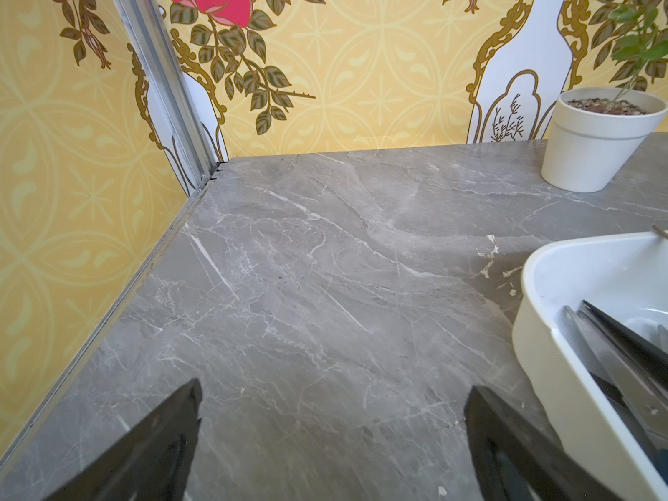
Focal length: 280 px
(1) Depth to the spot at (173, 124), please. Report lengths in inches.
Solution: 17.3
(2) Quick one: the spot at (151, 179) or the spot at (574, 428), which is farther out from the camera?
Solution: spot at (151, 179)
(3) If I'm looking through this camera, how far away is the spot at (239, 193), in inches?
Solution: 15.9
